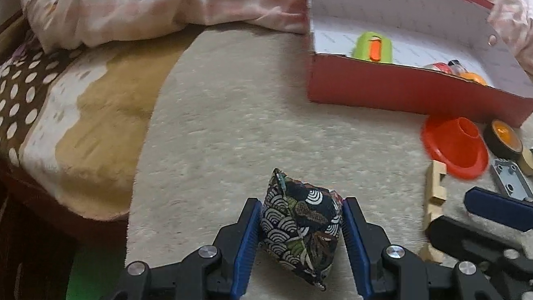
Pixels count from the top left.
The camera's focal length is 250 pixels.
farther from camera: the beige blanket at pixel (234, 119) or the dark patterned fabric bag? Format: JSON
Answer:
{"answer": "beige blanket"}
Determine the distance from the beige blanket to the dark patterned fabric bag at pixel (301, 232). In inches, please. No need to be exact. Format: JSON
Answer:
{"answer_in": 4}
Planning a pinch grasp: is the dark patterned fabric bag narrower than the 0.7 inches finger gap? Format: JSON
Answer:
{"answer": false}
